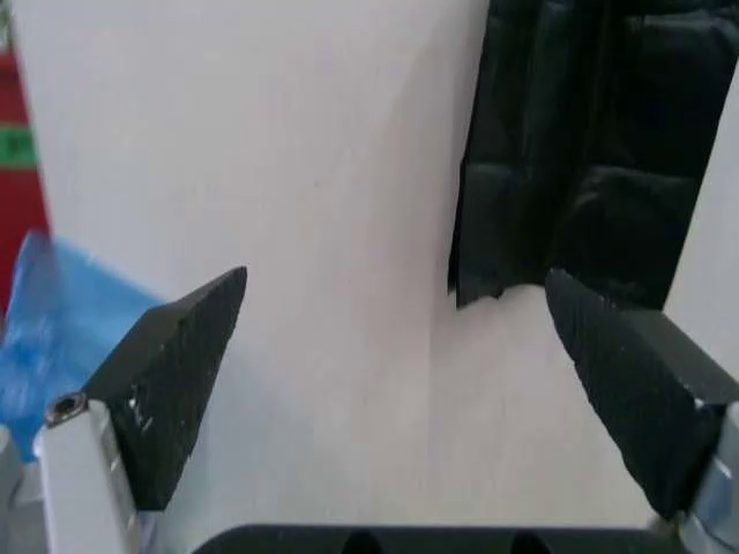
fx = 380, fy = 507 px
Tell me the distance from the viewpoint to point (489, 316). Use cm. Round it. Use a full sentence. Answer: Seen from the camera, point (489, 316) lies at a depth of 50 cm.
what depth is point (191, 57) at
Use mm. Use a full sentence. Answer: The estimated depth of point (191, 57) from the camera is 368 mm.
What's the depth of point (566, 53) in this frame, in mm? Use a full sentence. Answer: From the viewpoint of this photo, point (566, 53) is 373 mm away.
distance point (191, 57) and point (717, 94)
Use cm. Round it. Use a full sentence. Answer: The vector from point (191, 57) to point (717, 94) has a length of 53 cm.
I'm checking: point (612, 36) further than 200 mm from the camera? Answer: yes
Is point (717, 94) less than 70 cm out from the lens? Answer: yes
